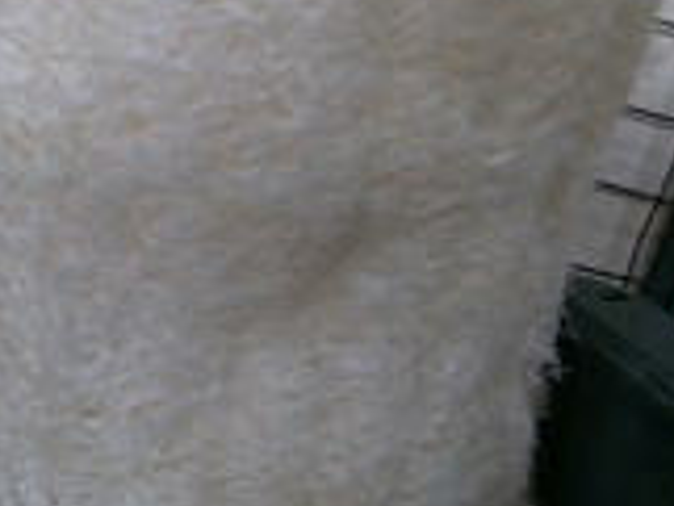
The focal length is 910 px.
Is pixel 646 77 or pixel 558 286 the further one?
pixel 646 77

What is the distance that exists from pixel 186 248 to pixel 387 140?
1.5cm

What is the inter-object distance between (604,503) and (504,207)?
3.5cm

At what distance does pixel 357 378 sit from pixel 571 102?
2.4 cm

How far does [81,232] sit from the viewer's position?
0.205 feet

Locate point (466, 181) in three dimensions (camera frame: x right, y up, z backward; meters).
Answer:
(0.008, 0.005, -0.066)

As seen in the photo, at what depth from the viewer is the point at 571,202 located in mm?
72

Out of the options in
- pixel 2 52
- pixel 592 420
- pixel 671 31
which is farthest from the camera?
pixel 671 31

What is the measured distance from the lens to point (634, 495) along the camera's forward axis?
84 mm

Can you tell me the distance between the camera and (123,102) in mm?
59

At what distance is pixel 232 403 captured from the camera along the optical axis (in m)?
0.068

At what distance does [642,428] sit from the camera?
0.082 m

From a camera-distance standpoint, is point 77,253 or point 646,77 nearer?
point 77,253

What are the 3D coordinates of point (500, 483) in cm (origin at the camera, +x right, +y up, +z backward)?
(1.3, -1.9, -8.0)

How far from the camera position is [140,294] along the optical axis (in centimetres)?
6.4

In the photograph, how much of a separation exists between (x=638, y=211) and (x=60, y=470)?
0.116m

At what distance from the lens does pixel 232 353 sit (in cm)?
6.6

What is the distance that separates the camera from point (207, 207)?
0.062 meters

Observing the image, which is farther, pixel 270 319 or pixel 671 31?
pixel 671 31

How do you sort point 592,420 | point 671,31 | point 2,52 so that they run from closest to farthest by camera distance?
1. point 2,52
2. point 592,420
3. point 671,31

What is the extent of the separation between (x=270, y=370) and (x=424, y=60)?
2.4 cm

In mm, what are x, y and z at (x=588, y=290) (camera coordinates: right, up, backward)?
(24, -4, -98)
